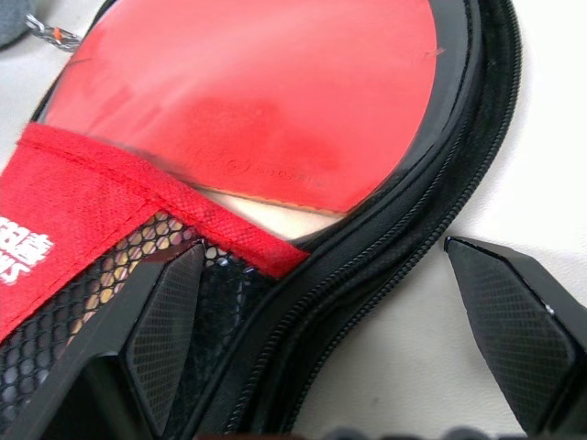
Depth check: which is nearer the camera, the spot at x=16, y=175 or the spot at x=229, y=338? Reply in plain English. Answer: That's the spot at x=229, y=338.
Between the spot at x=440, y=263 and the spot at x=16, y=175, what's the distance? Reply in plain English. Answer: approx 142 mm
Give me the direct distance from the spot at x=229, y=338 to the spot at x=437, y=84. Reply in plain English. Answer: Just about 95 mm.
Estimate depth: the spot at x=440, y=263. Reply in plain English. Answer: Looks like 99 mm.
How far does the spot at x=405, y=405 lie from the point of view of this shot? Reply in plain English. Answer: Roughly 95 mm from the viewpoint.
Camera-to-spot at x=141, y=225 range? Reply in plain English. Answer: 110 mm or so.
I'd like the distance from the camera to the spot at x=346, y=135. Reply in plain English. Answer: Maybe 110 mm.
